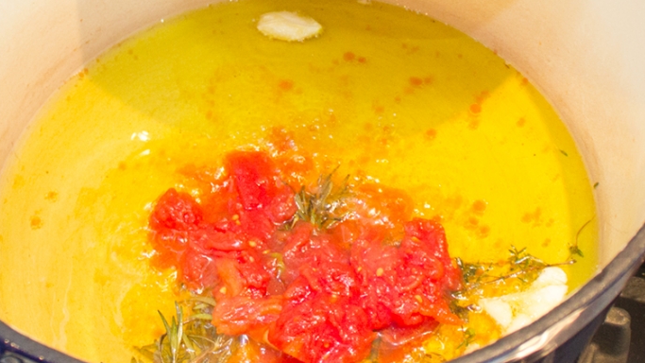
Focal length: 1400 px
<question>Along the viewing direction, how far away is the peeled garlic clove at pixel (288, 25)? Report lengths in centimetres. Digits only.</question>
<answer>61</answer>
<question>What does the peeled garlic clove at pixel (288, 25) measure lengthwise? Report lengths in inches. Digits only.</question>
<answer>1</answer>
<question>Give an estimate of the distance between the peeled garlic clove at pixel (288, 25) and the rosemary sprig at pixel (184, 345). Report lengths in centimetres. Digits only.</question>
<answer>16</answer>
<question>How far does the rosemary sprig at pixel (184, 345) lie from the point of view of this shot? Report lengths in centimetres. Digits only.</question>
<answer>49</answer>
